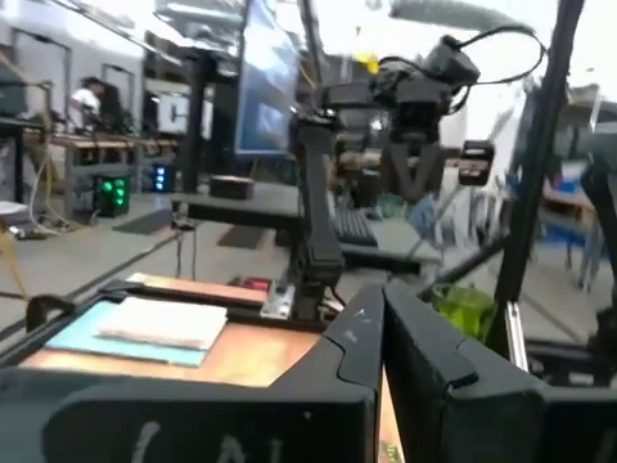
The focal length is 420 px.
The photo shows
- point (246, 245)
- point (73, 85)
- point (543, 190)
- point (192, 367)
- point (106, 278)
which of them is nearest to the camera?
point (192, 367)

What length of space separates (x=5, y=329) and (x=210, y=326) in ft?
7.359

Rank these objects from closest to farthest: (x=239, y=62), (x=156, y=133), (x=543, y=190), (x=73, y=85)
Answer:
(x=543, y=190) < (x=239, y=62) < (x=73, y=85) < (x=156, y=133)

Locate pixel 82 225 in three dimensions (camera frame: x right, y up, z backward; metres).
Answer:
(-2.360, 0.059, -4.547)

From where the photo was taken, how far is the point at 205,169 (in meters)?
1.245

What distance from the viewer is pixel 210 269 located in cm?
341.3

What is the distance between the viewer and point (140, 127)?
536.5cm

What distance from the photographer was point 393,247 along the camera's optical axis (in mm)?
1187

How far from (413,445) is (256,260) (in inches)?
147.53

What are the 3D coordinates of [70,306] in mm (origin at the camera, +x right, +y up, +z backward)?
(-380, -121, -691)

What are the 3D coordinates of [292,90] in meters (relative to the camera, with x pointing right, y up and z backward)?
(-0.054, 0.495, -1.477)

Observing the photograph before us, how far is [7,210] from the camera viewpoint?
4174 millimetres

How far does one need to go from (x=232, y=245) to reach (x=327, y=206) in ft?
11.668

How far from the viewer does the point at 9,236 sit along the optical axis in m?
3.852

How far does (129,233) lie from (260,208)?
3685 millimetres

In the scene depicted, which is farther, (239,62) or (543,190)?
(239,62)

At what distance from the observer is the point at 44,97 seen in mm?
4571

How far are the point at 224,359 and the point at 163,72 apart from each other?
219.75 inches

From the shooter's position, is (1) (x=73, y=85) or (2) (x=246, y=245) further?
(1) (x=73, y=85)

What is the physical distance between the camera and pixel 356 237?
119.7cm

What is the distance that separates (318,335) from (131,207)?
202.24 inches

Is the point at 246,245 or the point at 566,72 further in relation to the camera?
the point at 246,245

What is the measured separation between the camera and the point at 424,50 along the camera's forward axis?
492 mm
